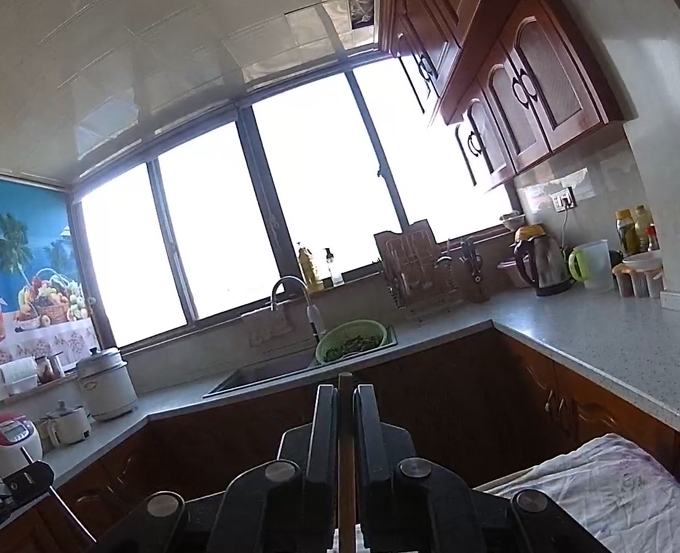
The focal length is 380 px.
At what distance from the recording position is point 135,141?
2.10m

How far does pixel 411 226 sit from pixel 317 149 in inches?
29.02

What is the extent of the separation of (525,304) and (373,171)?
1.14 meters

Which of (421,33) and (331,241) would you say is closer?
(421,33)

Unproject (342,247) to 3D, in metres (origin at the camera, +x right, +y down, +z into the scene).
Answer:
(0.012, -0.155, 2.057)

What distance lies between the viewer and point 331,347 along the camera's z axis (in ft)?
5.34

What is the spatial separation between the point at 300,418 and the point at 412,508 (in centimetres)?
135.7

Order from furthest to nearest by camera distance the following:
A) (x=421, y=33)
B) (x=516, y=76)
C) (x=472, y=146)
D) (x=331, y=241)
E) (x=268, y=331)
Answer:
1. (x=331, y=241)
2. (x=268, y=331)
3. (x=472, y=146)
4. (x=421, y=33)
5. (x=516, y=76)

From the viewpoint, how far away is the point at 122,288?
2.20 metres

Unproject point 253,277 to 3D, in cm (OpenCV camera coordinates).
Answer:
(-48.8, 0.3, 212.8)

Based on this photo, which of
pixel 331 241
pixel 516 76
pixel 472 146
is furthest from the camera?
pixel 331 241

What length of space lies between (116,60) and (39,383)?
1.55 metres

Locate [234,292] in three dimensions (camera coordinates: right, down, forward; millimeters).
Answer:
(-607, 88, 2140)

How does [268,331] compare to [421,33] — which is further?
[268,331]

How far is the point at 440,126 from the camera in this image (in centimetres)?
183.6

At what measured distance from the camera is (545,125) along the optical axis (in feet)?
3.08

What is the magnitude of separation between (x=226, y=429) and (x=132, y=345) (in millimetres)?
1162

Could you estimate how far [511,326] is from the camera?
1066 millimetres

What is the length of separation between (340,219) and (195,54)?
1.17 m

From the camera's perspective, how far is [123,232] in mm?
2187

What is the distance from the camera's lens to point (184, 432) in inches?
53.95

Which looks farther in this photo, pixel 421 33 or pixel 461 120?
pixel 461 120

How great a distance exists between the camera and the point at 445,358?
126.9 cm
